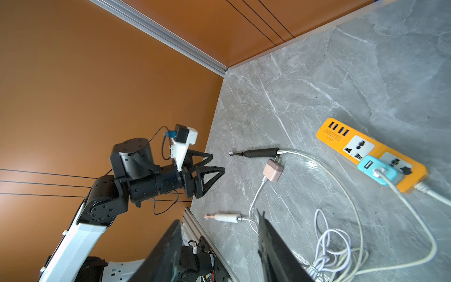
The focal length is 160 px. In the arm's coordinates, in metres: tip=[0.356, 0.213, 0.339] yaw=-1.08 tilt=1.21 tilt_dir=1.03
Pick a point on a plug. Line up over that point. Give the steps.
Plug: at (273, 169)
Going straight down, the gripper lands at: (377, 225)
Error right in the image ≈ -0.168 m
Error up in the image ≈ 0.123 m
Image right, in the arm's axes = (cos(yaw), sin(yaw)) = (cos(-1.08), sin(-1.08)) = (0.471, -0.882)
Image up, in the arm's axes = (-sin(yaw), cos(yaw)) = (0.882, 0.471)
Move = error right · image right + error up · image up = -0.168 · (0.471, -0.882) + 0.123 · (0.882, 0.471) = (0.029, 0.206) m
Target = tip + move = (0.356, 0.213) + (0.029, 0.206) = (0.385, 0.419) m
Length of the move = √(0.029² + 0.206²) = 0.208 m
Lined up already (within 0.02 m)? 0.208 ≥ 0.02, so no
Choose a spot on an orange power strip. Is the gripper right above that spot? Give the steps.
Orange power strip: at (346, 140)
Going straight down, the gripper lands at: (377, 225)
Error right in the image ≈ 0.008 m (measured parallel to the ground, though from here the point appears left of the landing spot)
Error up in the image ≈ 0.136 m
Image right, in the arm's axes = (cos(yaw), sin(yaw)) = (cos(-1.08), sin(-1.08)) = (0.471, -0.882)
Image up, in the arm's axes = (-sin(yaw), cos(yaw)) = (0.882, 0.471)
Move = error right · image right + error up · image up = 0.008 · (0.471, -0.882) + 0.136 · (0.882, 0.471) = (0.124, 0.057) m
Target = tip + move = (0.356, 0.213) + (0.124, 0.057) = (0.480, 0.270) m
Length of the move = √(0.124² + 0.057²) = 0.136 m
Lined up (within 0.02 m)? 0.136 ≥ 0.02, so no
